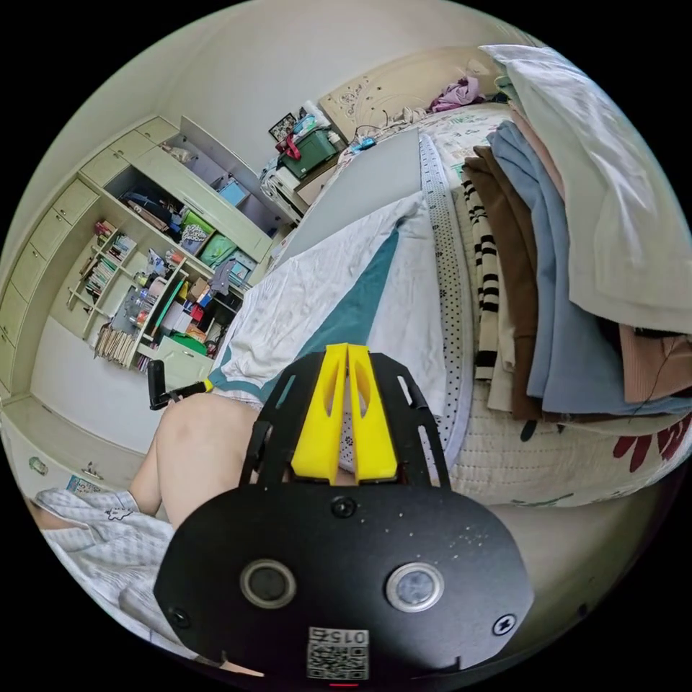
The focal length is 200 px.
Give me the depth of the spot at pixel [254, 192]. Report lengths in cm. 293.4 cm
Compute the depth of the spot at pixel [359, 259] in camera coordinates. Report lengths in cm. 45.5 cm
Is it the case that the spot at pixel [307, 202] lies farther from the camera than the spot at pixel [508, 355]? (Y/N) Y
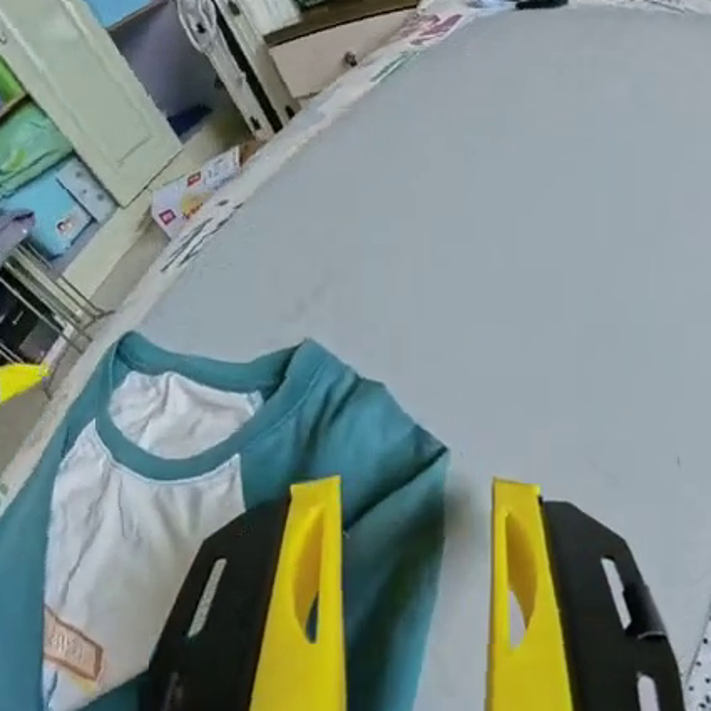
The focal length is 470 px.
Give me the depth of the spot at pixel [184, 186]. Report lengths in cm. 252.1 cm
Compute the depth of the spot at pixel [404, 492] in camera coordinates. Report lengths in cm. 28.4 cm
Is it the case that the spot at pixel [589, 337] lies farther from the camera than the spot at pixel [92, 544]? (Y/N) N
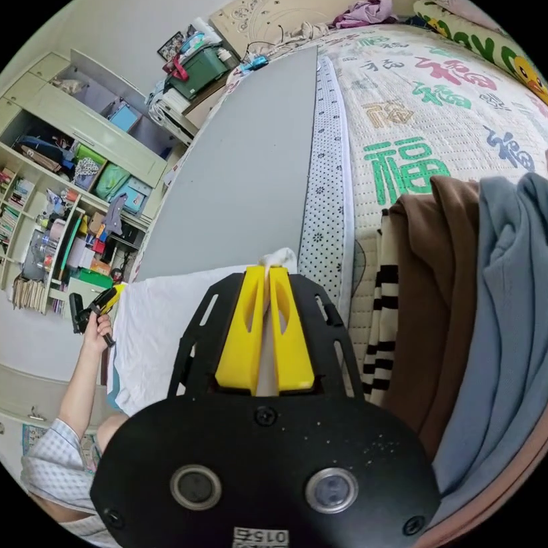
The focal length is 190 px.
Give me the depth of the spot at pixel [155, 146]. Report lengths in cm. 276.8 cm
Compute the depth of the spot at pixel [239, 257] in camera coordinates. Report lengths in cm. 37.8 cm
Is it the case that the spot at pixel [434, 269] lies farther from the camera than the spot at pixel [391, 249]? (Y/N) N
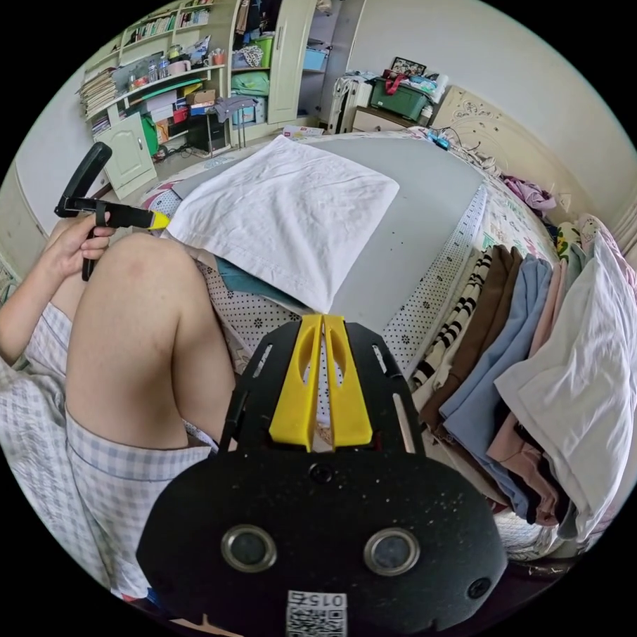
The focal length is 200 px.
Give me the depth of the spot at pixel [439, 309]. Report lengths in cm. 36.9 cm
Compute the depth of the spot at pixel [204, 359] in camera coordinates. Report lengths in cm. 33.1 cm
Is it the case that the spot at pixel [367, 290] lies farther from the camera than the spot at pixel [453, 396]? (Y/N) Y
